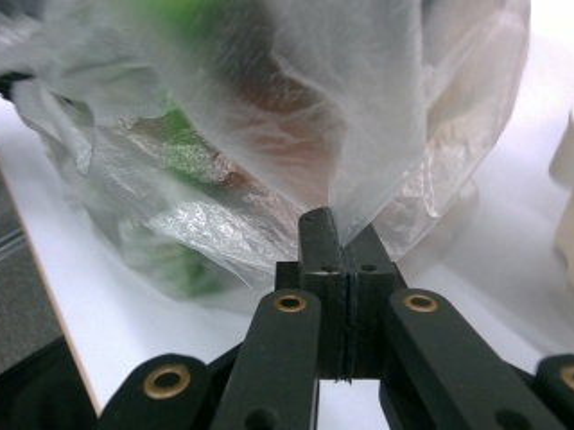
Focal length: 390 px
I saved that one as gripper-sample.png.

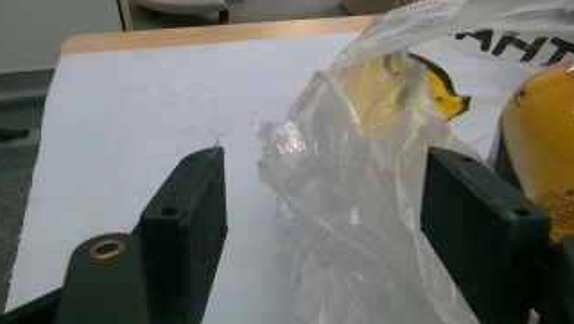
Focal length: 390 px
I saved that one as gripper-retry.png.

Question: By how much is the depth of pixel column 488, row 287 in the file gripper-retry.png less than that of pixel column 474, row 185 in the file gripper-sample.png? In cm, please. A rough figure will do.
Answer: 13

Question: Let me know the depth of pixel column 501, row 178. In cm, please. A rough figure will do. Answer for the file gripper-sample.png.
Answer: 21

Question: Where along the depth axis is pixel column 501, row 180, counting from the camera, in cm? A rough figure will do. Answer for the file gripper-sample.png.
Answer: 21

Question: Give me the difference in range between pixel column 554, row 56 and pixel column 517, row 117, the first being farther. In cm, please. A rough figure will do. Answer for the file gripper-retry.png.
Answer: 8

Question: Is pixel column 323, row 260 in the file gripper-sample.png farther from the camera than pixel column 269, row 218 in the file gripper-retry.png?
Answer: no

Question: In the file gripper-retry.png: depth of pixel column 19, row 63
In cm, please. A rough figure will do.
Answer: 129

